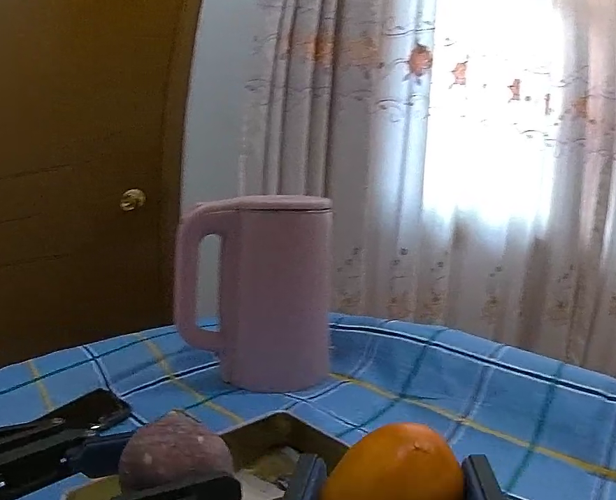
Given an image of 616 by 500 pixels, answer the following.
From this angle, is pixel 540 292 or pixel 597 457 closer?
pixel 597 457

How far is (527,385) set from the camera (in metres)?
0.38

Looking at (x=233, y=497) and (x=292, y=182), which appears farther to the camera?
(x=292, y=182)

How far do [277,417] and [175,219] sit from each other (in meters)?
0.90

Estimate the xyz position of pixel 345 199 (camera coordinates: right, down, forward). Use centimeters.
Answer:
(9.3, -13.2, 112.0)

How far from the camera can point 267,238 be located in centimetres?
45.4

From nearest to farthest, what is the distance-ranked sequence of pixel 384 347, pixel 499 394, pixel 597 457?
1. pixel 597 457
2. pixel 499 394
3. pixel 384 347

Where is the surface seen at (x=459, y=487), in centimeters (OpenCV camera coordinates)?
(3.7, 5.8, 8.9)

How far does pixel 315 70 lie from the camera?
1039mm

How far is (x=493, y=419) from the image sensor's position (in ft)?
1.21

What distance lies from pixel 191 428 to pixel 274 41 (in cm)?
101.9

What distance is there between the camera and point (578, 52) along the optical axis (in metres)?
1.14

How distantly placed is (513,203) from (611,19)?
912 mm

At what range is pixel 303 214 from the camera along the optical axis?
1.490ft

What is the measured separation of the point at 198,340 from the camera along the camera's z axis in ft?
1.53

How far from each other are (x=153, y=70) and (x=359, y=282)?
2.696 ft

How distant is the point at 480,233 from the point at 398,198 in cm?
30.5

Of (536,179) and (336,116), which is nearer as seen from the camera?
(336,116)

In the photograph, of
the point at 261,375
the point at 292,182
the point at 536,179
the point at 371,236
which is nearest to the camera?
the point at 261,375

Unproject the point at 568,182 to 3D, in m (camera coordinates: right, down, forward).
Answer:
(0.826, -0.267, 1.218)

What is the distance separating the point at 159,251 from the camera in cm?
113.6

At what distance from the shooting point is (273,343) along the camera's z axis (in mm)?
466

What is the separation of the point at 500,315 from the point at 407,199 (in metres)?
0.50
